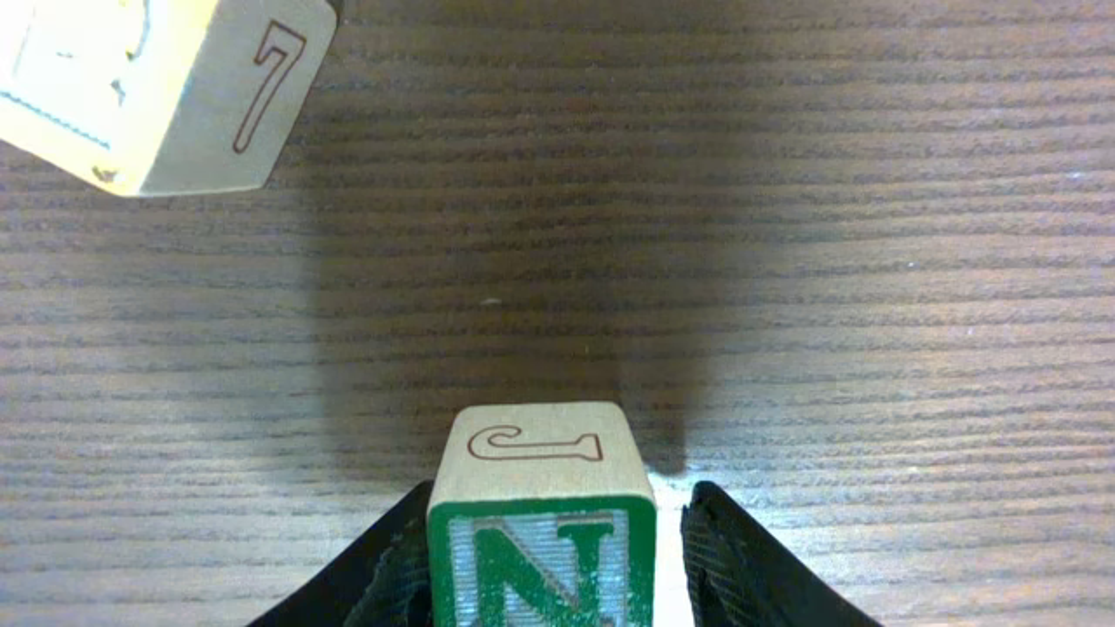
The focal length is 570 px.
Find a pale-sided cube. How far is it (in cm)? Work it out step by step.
Pixel: (540, 521)
Endpoints: (429, 514), (654, 514)
Size in pixels = 654 − 429 = 225 px
Real size ≈ 2.9 cm
Depth = focal length × real size / size in pixels = 570 × 2.9 / 225 = 7.3 cm
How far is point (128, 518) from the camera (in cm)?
10.1
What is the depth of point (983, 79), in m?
0.090
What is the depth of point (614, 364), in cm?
9.9
